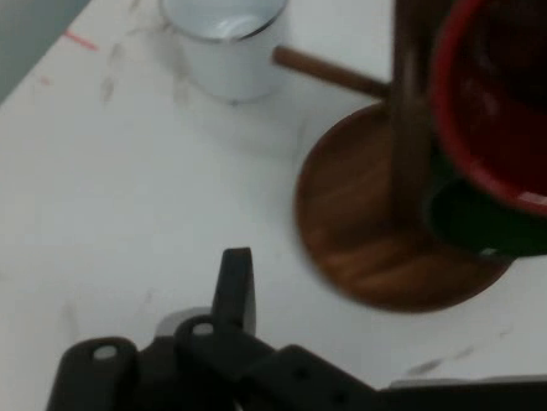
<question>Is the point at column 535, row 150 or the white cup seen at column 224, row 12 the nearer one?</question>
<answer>The point at column 535, row 150.</answer>
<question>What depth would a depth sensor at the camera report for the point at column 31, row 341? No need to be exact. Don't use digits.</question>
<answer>Forty-seven centimetres.</answer>
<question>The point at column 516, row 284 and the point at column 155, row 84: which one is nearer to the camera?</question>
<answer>The point at column 516, row 284.</answer>
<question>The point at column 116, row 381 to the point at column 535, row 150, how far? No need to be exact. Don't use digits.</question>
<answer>Twenty-one centimetres.</answer>
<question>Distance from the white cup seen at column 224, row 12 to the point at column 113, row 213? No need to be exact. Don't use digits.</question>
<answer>Sixteen centimetres.</answer>
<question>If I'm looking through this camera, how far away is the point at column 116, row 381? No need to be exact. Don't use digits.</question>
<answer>Twelve centimetres.</answer>
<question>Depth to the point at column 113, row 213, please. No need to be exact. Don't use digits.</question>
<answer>Fifty centimetres.</answer>
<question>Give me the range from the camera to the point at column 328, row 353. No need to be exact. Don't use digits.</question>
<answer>Forty-four centimetres.</answer>
